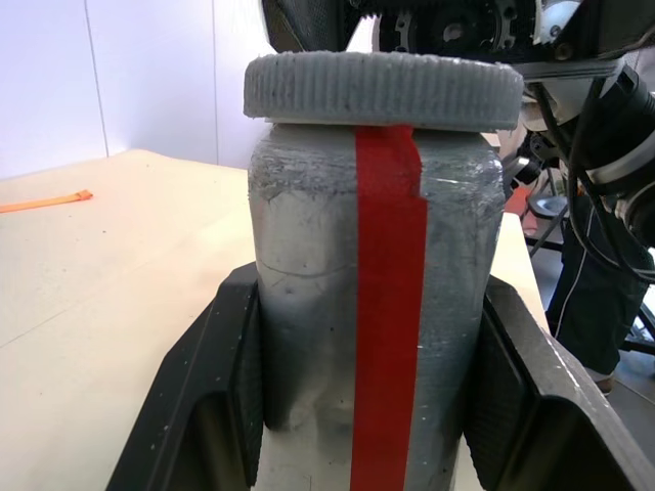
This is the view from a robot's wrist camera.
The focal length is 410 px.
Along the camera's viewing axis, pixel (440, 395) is 69 millimeters out.
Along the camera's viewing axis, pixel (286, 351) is 71 millimeters out.
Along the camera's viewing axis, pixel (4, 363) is 273 millimeters out.
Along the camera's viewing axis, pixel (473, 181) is 61 millimeters out.
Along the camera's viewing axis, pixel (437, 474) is 75 millimeters out.
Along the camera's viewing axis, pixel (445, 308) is 64 millimeters out.
